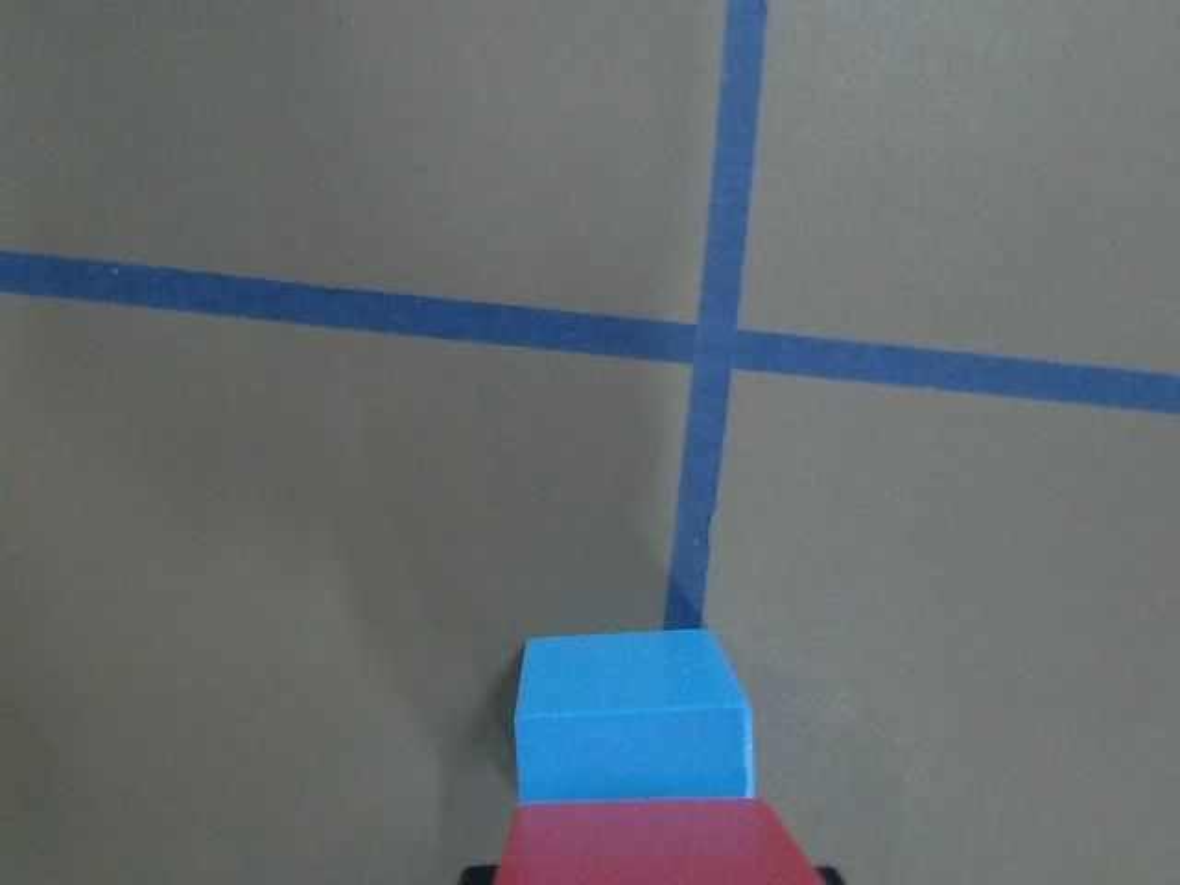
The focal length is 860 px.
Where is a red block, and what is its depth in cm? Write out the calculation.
Location: (649, 839)
Opposite edges: (507, 841), (793, 841)
Size in the image = 793 - 507 = 286 px
Actual size: about 4.9 cm
Depth = focal length * actual size / size in the image = 860 * 4.9 / 286 = 14.7 cm
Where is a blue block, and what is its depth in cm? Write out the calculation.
Location: (624, 714)
Opposite edges: (517, 718), (750, 712)
Size in the image = sqrt((750 - 517)^2 + (718 - 712)^2) = 233 px
Actual size: about 4.6 cm
Depth = focal length * actual size / size in the image = 860 * 4.6 / 233 = 17.0 cm
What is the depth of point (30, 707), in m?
0.217
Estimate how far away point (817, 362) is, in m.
0.216
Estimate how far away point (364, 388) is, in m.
0.212
